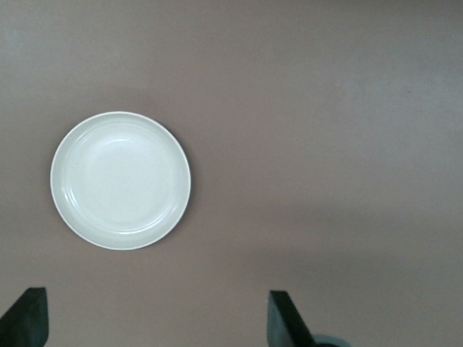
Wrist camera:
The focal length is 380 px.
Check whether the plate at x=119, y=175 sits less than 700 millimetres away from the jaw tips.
Yes
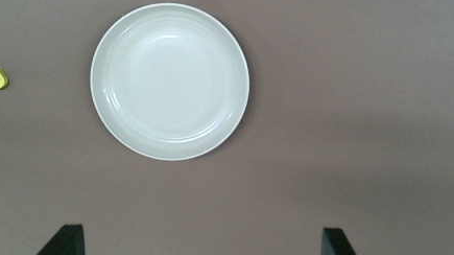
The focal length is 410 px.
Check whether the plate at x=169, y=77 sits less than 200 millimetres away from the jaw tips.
No
